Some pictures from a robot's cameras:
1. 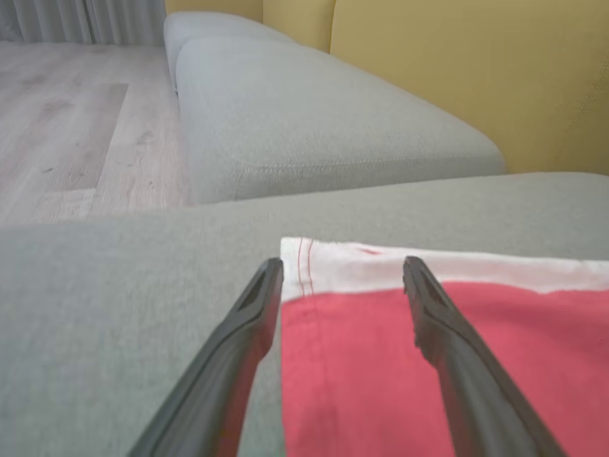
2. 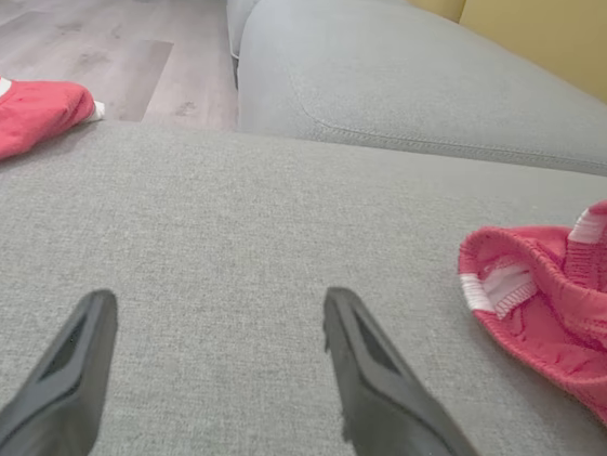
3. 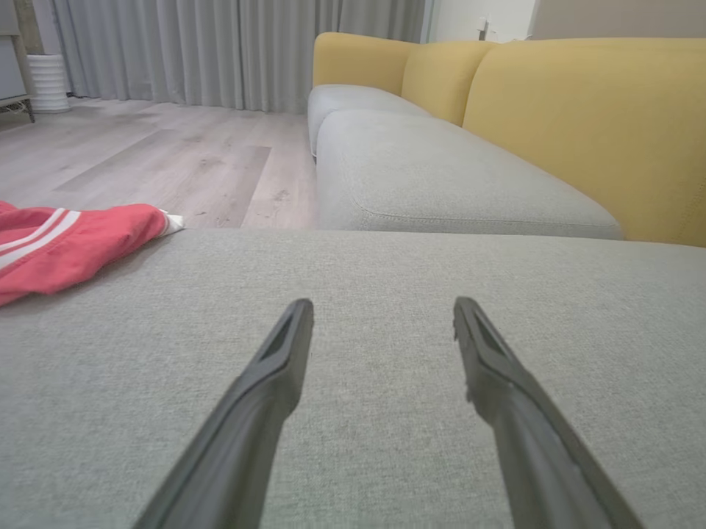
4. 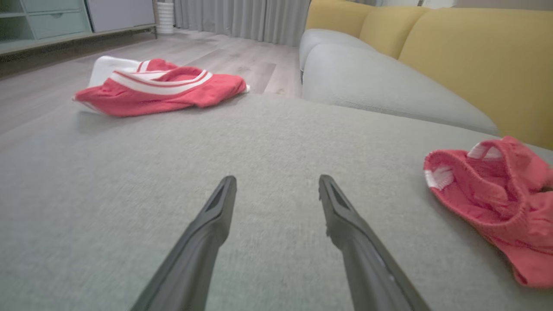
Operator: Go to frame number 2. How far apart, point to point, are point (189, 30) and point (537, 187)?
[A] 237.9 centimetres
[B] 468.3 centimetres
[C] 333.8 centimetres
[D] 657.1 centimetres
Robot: A
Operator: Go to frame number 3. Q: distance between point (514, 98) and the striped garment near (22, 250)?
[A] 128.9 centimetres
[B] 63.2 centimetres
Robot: A
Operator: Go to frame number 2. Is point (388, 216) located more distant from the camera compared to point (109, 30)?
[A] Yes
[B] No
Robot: B
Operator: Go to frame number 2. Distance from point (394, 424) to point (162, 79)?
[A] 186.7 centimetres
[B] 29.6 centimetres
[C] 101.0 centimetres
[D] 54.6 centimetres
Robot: A
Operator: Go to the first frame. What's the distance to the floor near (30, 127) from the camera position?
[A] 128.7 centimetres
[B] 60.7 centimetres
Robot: A
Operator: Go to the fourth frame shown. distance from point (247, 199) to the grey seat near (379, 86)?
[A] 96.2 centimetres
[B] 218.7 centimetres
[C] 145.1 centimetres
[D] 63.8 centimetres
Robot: D
